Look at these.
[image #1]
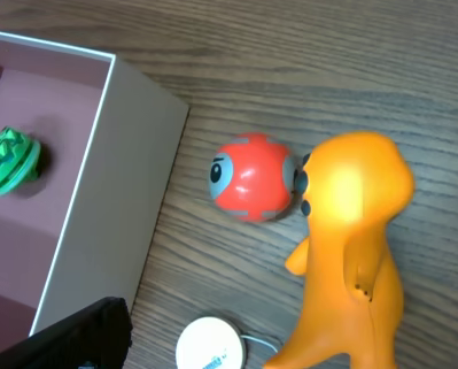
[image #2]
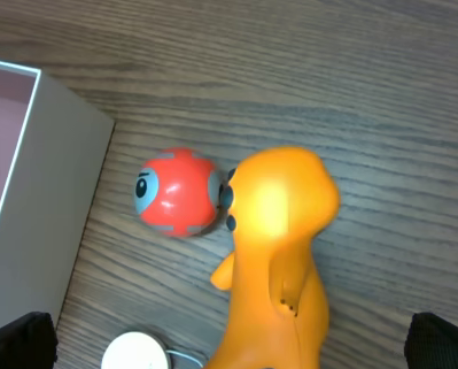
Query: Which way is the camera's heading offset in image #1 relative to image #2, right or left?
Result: Left.
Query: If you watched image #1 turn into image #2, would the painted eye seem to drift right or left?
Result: Left.
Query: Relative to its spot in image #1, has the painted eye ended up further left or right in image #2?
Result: Left.
